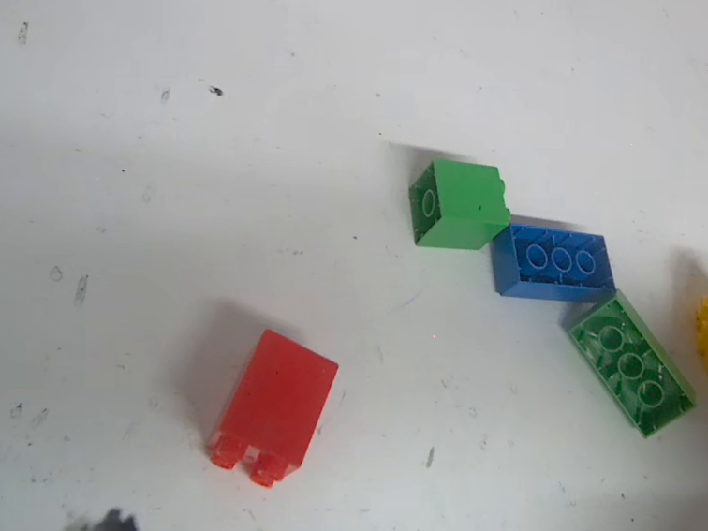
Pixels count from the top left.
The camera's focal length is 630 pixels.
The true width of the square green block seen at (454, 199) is 48 mm.
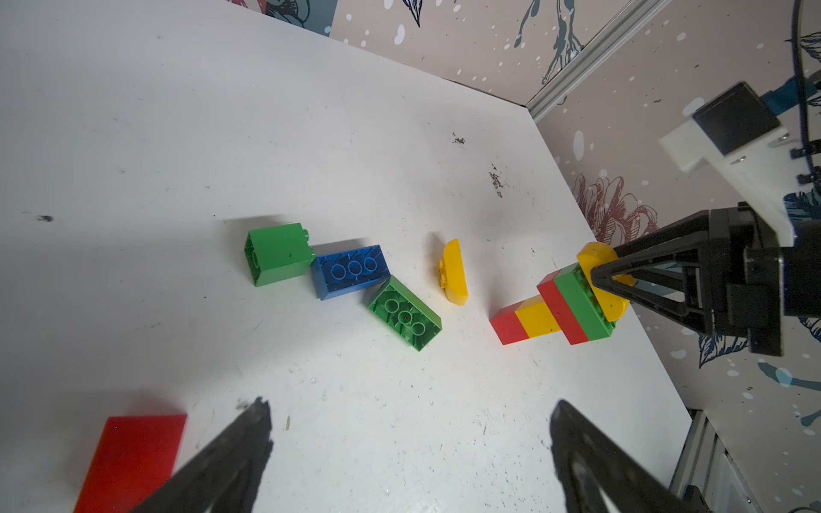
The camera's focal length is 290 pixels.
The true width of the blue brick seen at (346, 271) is 34 mm.
